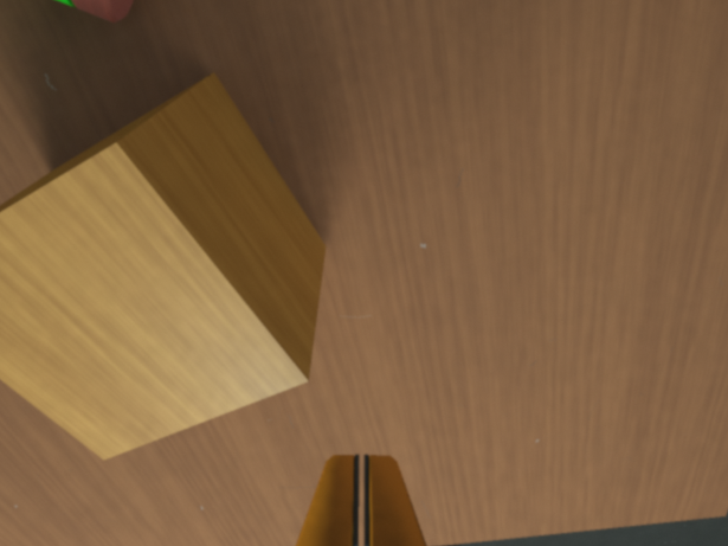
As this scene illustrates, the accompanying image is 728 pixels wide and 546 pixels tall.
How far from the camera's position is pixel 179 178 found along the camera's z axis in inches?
3.28

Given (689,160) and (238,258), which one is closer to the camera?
(238,258)

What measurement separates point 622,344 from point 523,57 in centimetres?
10.5

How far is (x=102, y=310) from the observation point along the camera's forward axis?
0.088 meters

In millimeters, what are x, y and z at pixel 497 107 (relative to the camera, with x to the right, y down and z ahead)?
(34, -43, 123)

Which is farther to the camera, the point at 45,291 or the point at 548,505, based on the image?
the point at 548,505

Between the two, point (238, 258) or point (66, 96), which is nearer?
point (238, 258)

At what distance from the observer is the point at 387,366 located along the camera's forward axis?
172mm

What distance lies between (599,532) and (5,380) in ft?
6.436

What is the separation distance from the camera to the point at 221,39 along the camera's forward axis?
0.374 feet

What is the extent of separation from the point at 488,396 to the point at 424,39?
0.126 meters

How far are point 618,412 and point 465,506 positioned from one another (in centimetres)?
8.1

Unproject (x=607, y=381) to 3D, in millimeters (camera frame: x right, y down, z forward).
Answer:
(90, 40, 176)

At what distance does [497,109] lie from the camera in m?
0.123

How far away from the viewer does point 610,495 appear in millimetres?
215

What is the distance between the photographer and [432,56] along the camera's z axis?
0.116m

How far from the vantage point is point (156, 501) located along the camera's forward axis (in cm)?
21.7

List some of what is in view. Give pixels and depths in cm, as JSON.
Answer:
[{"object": "cube", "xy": [153, 278], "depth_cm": 8.4}]
